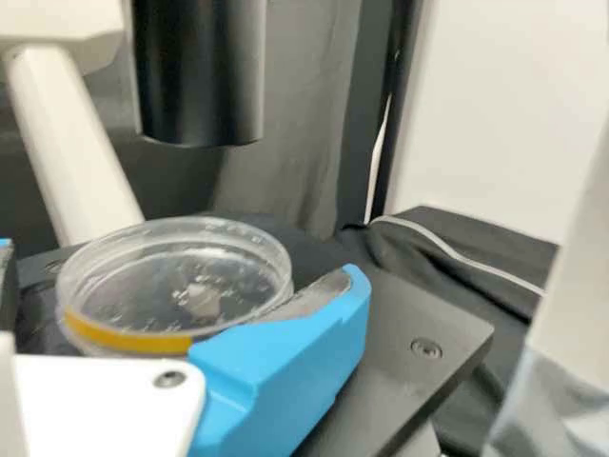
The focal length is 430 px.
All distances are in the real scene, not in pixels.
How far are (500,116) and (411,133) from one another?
0.173m

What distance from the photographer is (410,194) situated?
2.902 ft

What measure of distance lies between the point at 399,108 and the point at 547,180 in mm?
292

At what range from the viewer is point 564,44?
0.627 meters

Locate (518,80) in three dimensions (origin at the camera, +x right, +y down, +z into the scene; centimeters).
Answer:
(34.2, -23.6, 69.0)

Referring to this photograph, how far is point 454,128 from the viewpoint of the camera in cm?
78.8

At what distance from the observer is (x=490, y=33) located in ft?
2.306

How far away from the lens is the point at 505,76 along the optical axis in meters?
0.703

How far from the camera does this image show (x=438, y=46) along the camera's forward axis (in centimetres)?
77.1

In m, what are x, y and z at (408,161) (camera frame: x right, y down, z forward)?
(0.212, -0.135, 0.873)

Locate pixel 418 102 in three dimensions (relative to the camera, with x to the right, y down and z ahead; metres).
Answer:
(0.219, -0.241, 0.826)

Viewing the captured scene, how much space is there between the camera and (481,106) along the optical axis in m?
0.744

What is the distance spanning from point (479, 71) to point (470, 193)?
0.212 meters

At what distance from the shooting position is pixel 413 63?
0.807 meters

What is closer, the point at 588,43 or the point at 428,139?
the point at 588,43

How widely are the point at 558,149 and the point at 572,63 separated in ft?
0.420

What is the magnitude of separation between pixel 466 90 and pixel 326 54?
254mm

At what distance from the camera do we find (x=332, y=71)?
29.16 inches
